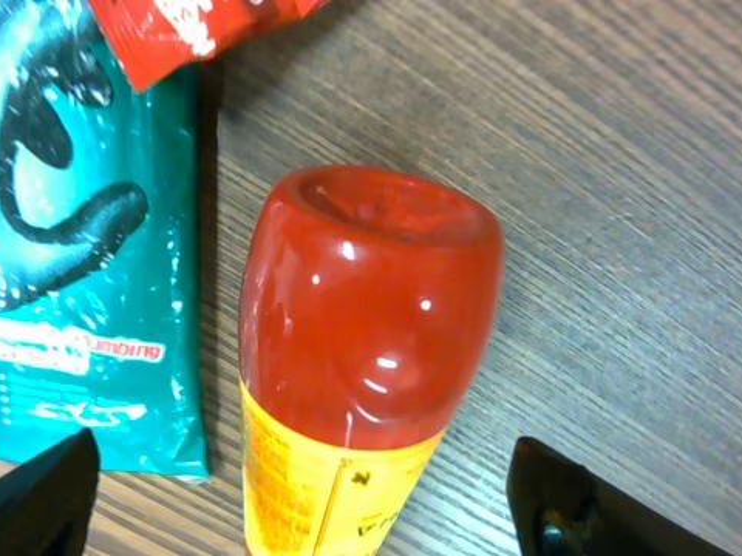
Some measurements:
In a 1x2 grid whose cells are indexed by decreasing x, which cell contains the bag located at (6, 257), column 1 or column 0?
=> Column 1
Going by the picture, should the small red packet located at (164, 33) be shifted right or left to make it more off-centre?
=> Left
